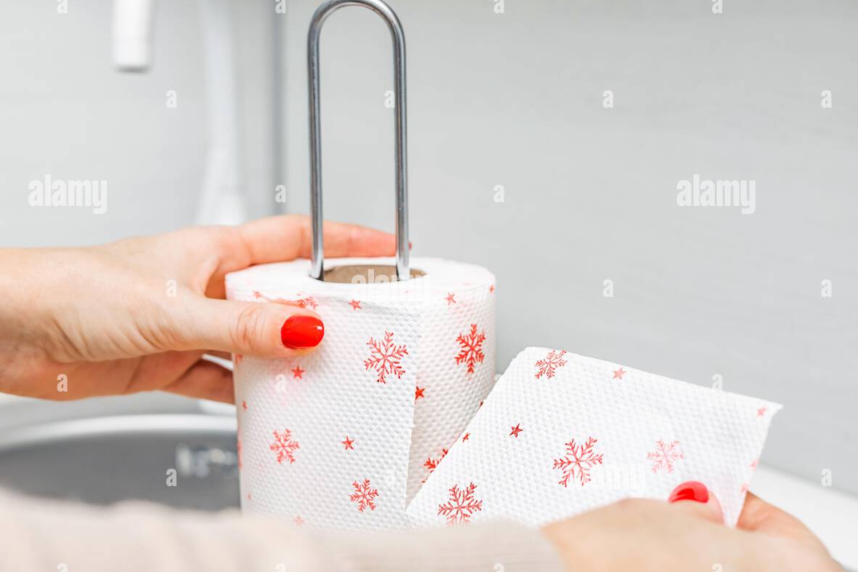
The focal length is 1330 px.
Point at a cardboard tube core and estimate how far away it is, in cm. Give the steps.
Pixel: (365, 273)
Edges: (323, 275), (425, 273)
Size in the image = √((425 - 323)² + (275 - 273)²) = 102 px
Physical size ≈ 4.8 cm
Distance = focal length × physical size / size in the image = 1330 × 4.8 / 102 = 62.6 cm
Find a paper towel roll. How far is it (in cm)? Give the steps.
Pixel: (362, 389)
Edges: (264, 512), (461, 264)
Size in the image = √((461 - 264)² + (512 - 264)²) = 317 px
Physical size ≈ 13.7 cm
Distance = focal length × physical size / size in the image = 1330 × 13.7 / 317 = 57.5 cm
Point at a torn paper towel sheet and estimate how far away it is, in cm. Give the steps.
Pixel: (592, 444)
Edges: (437, 466), (771, 418)
Size in the image = √((771 - 437)² + (466 - 418)²) = 337 px
Physical size ≈ 13.4 cm
Distance = focal length × physical size / size in the image = 1330 × 13.4 / 337 = 52.9 cm
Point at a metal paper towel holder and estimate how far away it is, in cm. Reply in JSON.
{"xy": [399, 129], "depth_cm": 57.6}
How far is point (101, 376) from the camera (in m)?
0.728
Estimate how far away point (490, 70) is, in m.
0.770
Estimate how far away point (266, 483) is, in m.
0.596
